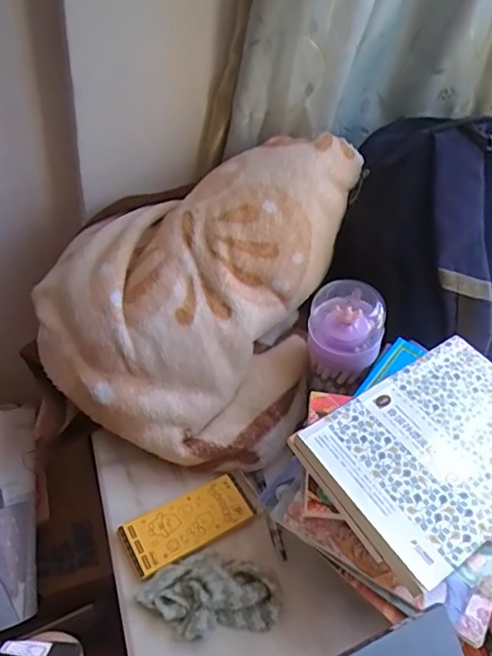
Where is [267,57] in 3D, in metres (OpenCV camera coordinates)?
(0.023, -0.296, 0.564)

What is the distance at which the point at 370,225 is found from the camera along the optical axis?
64.7 cm

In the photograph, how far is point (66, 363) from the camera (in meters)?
0.606

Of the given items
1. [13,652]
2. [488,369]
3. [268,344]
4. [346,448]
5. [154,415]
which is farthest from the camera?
[268,344]

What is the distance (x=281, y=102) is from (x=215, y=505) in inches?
18.98

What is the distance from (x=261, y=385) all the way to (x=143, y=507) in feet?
0.645

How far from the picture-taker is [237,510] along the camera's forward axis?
57.6cm

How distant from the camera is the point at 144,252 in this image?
60.2 cm

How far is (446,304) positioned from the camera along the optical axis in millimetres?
612

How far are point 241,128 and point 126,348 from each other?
305mm

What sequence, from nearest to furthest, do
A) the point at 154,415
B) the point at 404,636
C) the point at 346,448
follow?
the point at 404,636
the point at 346,448
the point at 154,415

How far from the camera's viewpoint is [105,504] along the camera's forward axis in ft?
1.936

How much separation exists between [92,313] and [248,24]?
1.179ft

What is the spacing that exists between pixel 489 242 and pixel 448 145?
0.408ft

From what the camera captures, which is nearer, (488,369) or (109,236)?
(488,369)

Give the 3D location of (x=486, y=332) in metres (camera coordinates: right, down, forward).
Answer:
(0.287, 0.005, 0.613)

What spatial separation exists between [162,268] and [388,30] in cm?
38.6

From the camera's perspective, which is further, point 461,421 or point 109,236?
point 109,236

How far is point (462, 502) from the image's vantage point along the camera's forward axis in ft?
1.399

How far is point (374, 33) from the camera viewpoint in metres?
0.591

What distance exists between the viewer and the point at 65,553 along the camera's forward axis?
735 millimetres

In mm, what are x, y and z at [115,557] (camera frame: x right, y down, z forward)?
(-138, 243, 545)

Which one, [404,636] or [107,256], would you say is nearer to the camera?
[404,636]
